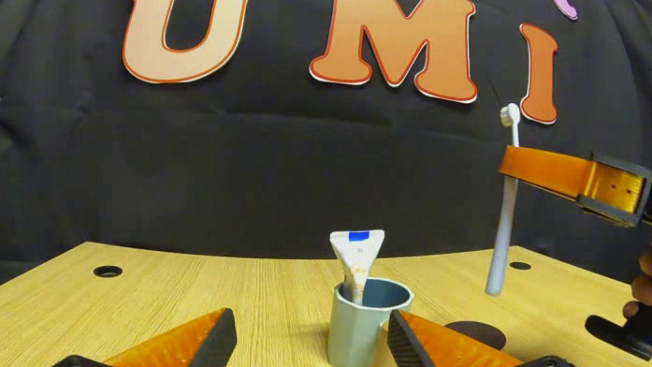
<question>Where along the depth axis is the surface at (202,21), counting from the camera? A rough figure will do.</question>
<answer>It's 0.49 m away.</answer>
<question>Where along the depth axis is the surface at (550,106), counting from the camera? A rough figure will do.</question>
<answer>It's 0.61 m away.</answer>
<question>Where along the depth axis is the surface at (188,106), counting from the camera? A rough figure will do.</question>
<answer>It's 0.53 m away.</answer>
<question>Where along the depth axis is the surface at (436,87), counting from the camera? A rough figure will do.</question>
<answer>It's 0.59 m away.</answer>
<question>Where along the depth axis is the surface at (143,224), counting from the camera? A rough figure will do.</question>
<answer>It's 0.56 m away.</answer>
